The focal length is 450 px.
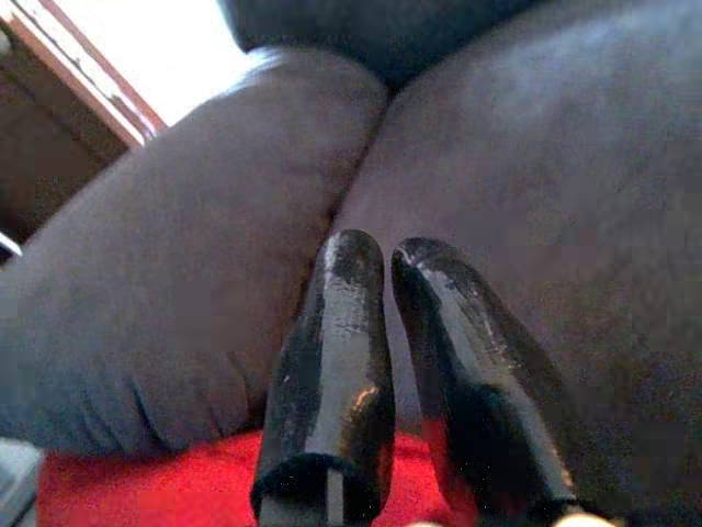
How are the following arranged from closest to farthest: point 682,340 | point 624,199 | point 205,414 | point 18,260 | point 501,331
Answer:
1. point 501,331
2. point 682,340
3. point 624,199
4. point 205,414
5. point 18,260

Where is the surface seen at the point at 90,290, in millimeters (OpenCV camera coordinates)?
(-154, 19, 261)

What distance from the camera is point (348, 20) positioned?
22.17 inches

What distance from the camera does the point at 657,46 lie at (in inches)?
10.50

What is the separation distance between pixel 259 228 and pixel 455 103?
0.214 m

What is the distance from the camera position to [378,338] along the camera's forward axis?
0.209 ft

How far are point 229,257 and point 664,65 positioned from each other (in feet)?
0.930

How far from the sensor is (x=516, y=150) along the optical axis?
0.911 ft

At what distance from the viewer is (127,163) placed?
1.263 feet

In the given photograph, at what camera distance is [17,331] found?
24.9 cm

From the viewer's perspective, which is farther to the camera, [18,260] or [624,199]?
[18,260]

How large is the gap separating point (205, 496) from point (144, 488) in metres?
0.039

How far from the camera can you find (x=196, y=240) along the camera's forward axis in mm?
298

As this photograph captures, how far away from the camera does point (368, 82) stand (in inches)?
21.88

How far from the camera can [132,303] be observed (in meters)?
0.256

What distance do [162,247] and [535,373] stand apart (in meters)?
0.273

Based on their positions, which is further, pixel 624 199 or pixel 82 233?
pixel 82 233

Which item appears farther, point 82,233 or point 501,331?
point 82,233

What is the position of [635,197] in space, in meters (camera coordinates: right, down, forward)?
(0.126, -0.027, 0.195)

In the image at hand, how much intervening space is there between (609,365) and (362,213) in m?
0.220

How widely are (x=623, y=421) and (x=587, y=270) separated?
6.1 centimetres

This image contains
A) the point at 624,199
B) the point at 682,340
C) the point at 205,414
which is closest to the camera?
the point at 682,340

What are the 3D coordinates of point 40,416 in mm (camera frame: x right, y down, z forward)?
(-161, 82, 229)
